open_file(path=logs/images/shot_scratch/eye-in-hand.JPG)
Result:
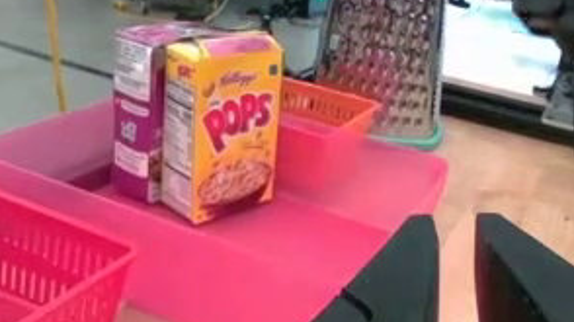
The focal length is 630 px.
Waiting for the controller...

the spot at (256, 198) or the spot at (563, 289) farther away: spot at (256, 198)
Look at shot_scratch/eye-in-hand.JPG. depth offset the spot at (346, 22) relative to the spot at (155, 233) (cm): 29
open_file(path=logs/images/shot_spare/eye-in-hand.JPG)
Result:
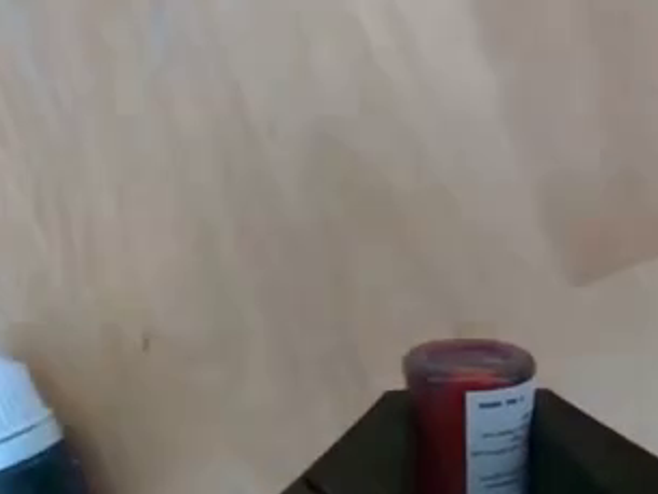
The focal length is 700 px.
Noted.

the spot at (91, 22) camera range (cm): 14
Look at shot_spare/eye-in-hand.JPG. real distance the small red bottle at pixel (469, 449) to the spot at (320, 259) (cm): 6
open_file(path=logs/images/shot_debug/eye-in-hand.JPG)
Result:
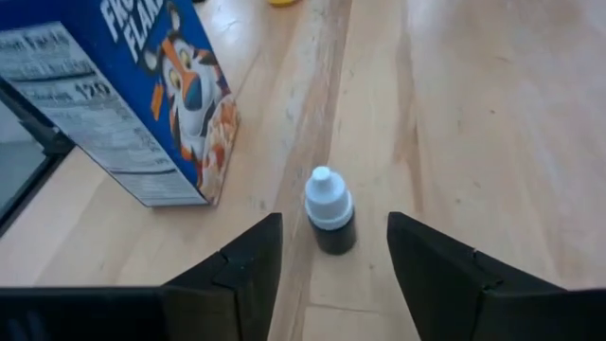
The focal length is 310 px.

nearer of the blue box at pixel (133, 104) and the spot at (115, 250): blue box at pixel (133, 104)
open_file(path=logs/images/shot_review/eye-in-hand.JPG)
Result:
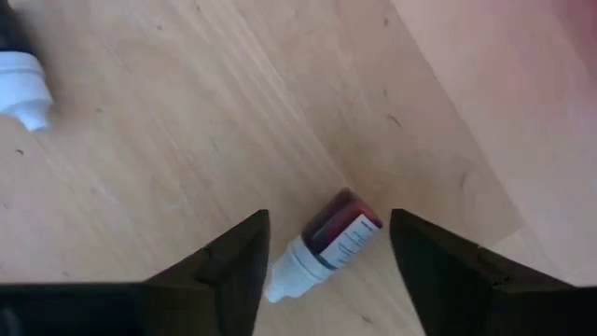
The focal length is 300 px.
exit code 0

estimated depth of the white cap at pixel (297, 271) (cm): 10
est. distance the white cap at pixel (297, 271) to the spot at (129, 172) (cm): 8
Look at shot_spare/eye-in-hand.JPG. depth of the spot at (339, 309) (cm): 14
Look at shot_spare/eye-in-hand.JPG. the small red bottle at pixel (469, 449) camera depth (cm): 9
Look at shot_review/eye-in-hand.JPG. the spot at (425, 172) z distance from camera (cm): 12
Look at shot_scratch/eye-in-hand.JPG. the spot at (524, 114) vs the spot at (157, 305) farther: spot at (524, 114)
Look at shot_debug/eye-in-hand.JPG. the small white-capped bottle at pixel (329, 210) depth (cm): 11
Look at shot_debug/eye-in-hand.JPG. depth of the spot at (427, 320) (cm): 8
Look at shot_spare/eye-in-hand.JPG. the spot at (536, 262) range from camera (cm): 14
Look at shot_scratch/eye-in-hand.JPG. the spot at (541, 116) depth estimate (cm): 72
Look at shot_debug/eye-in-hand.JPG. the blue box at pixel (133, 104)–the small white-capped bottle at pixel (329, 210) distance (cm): 8
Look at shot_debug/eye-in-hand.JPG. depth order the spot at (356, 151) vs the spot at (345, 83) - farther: spot at (345, 83)
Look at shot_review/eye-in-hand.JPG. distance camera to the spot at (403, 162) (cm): 12
